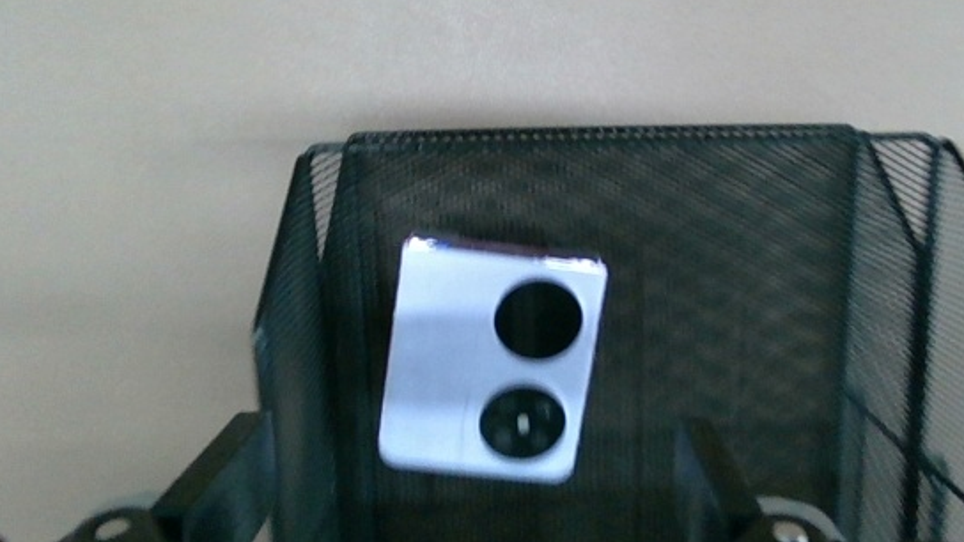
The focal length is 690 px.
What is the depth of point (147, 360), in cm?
32.4
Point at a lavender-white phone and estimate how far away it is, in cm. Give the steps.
Pixel: (489, 360)
Endpoints: (476, 478), (506, 249)
Size in the image = √((506 − 476)² + (478 − 249)²) = 231 px
Real size ≈ 8.7 cm
Depth = focal length × real size / size in the image = 690 × 8.7 / 231 = 26.0 cm
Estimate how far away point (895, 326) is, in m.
0.296
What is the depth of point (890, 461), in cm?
30.5
